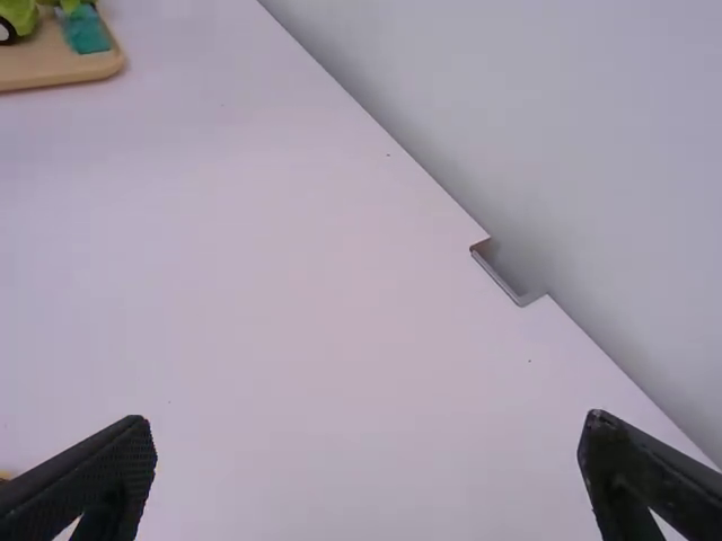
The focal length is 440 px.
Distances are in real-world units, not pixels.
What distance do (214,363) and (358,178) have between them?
0.685ft

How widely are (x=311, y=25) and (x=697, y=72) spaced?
0.43 metres

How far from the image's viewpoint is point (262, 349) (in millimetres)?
278

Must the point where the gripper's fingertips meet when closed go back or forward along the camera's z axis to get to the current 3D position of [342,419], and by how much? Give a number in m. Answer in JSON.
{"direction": "forward", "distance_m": 0.164}

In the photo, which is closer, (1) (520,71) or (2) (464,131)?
(1) (520,71)

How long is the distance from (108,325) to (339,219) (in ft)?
0.59

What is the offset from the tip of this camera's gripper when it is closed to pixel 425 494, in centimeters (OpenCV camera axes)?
(3.4, 8.5, 14.6)

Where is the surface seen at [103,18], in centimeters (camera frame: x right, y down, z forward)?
(-28.9, -28.7, 48.8)

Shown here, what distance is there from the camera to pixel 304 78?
0.48m

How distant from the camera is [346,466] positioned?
0.798 feet

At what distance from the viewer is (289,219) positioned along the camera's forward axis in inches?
13.80

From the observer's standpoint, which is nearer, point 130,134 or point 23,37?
point 130,134

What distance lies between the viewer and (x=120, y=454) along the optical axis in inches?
3.26

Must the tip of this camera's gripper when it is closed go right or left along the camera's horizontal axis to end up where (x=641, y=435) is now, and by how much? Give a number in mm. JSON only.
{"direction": "right", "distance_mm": 49}

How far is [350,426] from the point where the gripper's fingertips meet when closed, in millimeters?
171

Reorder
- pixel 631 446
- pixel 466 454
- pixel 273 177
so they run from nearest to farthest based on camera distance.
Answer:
1. pixel 631 446
2. pixel 466 454
3. pixel 273 177

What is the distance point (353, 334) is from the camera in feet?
0.97

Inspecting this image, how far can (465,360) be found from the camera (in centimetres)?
29.9

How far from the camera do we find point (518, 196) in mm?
367

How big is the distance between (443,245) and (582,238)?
104mm

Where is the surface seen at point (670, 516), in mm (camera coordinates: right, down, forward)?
(47, 37, 67)

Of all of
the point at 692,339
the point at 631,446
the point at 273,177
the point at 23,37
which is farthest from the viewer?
the point at 23,37

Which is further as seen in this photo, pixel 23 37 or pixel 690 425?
pixel 23 37

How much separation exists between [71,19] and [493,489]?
56.0 cm

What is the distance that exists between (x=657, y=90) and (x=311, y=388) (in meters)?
0.27

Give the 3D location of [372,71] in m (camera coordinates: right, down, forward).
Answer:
(0.011, -0.220, 0.473)

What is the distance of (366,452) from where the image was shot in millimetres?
250
